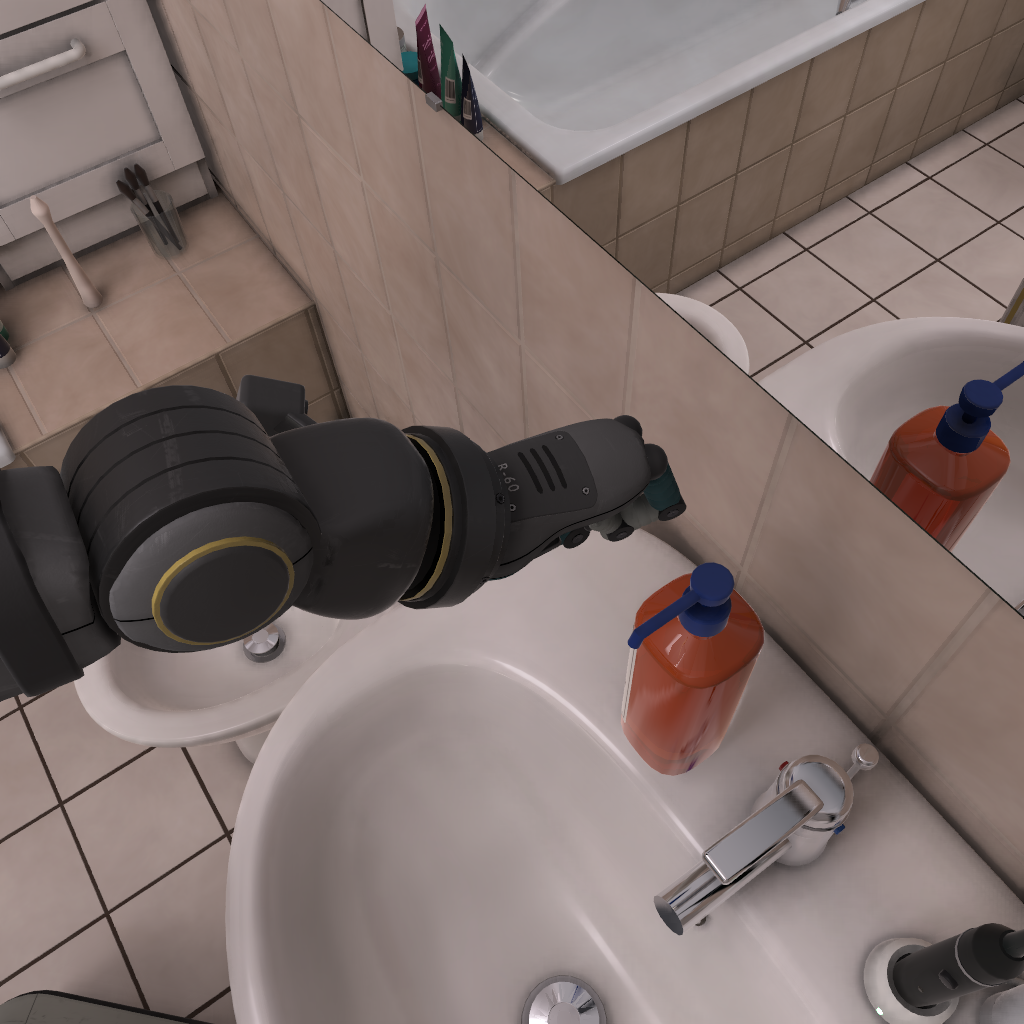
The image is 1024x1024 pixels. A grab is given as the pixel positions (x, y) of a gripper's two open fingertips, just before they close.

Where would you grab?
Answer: [[733, 807], [778, 875]]

